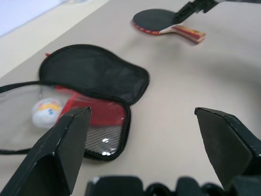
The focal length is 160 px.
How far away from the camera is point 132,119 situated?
0.286 meters

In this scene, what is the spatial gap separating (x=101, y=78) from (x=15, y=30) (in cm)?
42.3

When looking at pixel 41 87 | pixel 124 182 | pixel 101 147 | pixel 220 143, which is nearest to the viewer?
pixel 124 182

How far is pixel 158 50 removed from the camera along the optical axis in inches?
15.97

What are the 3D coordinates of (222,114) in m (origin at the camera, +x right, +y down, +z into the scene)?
(0.046, 0.008, 0.079)

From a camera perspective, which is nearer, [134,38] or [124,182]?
[124,182]

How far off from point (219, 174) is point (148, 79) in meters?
0.264

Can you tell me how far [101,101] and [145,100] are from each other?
8.5cm

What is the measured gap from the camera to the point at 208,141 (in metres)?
0.090

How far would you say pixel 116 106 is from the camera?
0.280 m

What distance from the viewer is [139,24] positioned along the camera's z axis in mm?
489

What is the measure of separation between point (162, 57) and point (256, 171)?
35.6 cm

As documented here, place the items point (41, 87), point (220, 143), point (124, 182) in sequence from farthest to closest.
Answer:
point (41, 87) → point (220, 143) → point (124, 182)

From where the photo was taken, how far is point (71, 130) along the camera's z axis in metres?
0.071

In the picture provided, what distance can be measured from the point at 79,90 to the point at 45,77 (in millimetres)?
112

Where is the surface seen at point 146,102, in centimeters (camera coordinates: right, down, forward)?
(3.1, 0.7, 30.7)

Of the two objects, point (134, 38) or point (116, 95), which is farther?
point (134, 38)

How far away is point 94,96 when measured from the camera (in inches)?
11.49

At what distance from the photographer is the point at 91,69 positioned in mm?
373

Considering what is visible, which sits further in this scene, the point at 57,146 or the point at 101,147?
the point at 101,147

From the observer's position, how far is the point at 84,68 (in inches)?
14.80

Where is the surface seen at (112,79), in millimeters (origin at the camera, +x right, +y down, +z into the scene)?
(-39, -41, 341)
